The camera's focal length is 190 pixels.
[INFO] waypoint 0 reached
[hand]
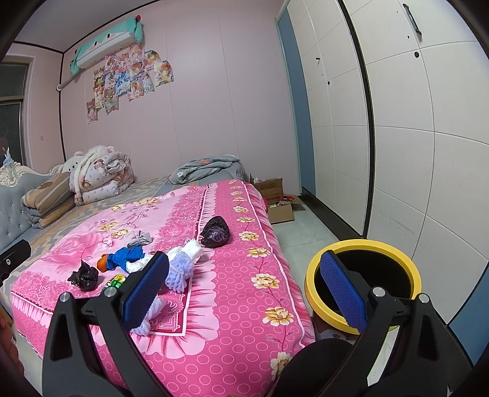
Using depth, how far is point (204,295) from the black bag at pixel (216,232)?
6.6 inches.
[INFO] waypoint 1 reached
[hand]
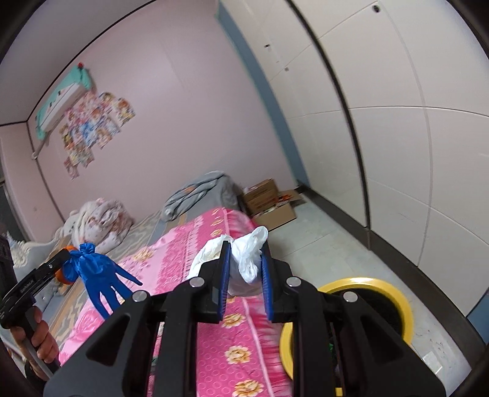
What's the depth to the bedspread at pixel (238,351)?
11.0 inches.
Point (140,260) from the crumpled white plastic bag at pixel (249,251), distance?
36.6 inches.
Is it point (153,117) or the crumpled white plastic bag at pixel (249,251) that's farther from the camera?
Point (153,117).
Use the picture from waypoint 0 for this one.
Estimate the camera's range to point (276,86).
65.3 inches.
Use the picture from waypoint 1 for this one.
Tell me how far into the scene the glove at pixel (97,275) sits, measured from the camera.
7.0 inches.
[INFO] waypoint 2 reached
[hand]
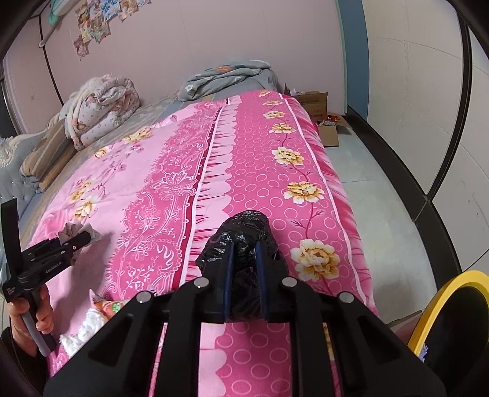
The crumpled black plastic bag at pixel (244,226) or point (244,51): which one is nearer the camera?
The crumpled black plastic bag at pixel (244,226).
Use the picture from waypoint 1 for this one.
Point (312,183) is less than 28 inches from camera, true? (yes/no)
No.
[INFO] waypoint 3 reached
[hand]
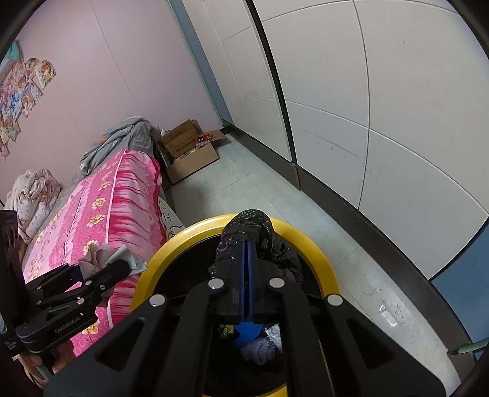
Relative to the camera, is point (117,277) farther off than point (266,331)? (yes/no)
No.
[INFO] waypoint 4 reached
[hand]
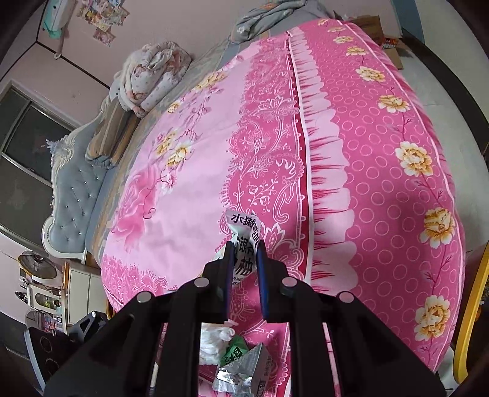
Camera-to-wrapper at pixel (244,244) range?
4.8 inches.
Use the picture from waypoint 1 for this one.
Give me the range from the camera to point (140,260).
31.7 inches.
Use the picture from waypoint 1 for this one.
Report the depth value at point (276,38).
29.0 inches.
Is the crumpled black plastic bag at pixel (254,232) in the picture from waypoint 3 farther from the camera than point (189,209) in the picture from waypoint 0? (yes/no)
No.
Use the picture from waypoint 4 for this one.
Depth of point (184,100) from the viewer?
26.0 inches.
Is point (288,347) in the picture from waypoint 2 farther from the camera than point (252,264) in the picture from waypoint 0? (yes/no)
No.
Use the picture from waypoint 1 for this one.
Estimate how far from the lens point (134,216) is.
73.4 inches.
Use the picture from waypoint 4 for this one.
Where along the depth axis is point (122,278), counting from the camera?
15.2 inches.
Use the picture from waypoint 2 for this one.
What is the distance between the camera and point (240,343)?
4.8 inches.
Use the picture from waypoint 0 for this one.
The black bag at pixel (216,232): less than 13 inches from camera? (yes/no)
No.
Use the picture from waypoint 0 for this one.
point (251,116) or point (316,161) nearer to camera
Point (316,161).
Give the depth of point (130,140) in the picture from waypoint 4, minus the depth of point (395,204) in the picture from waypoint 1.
33.1 inches.
